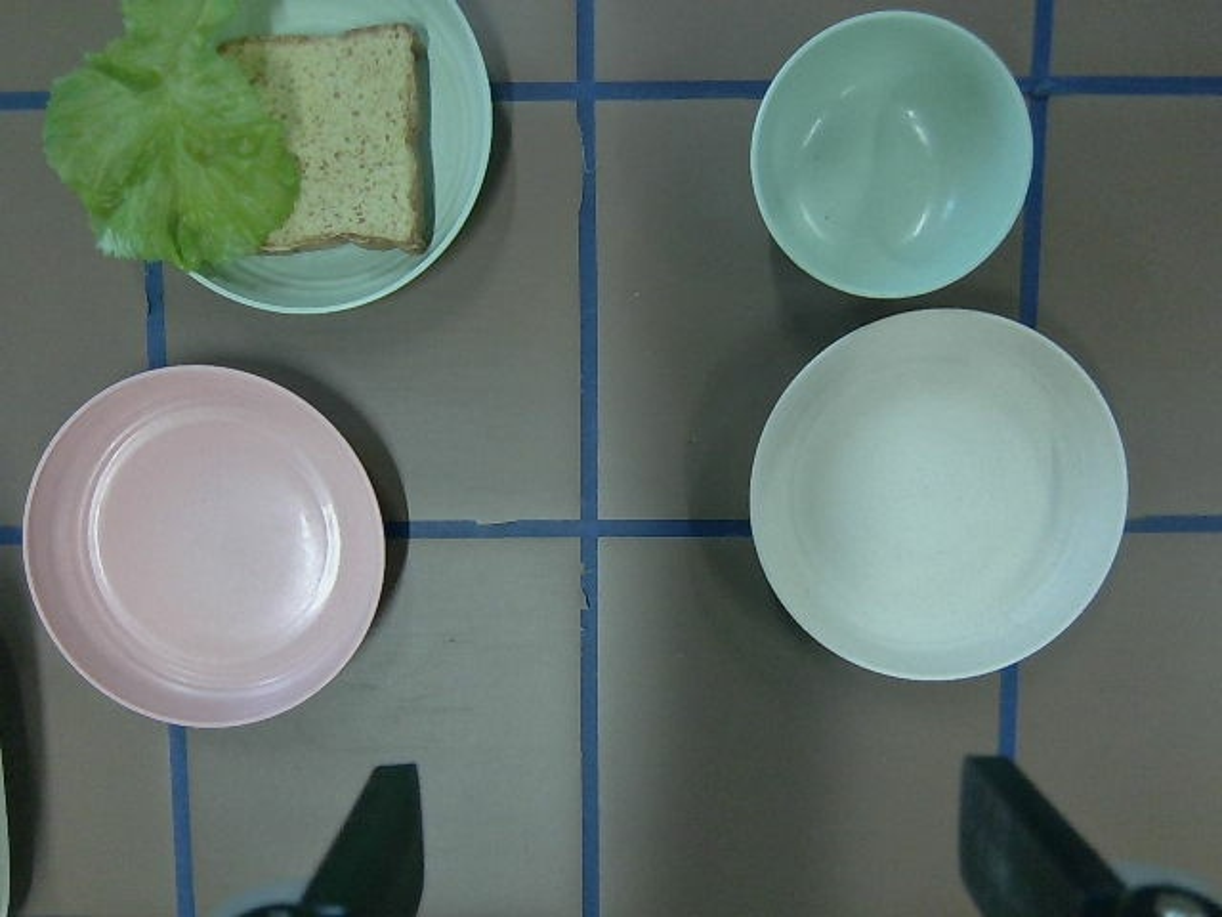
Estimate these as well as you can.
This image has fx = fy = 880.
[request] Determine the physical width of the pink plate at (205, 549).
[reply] About 8.0 inches
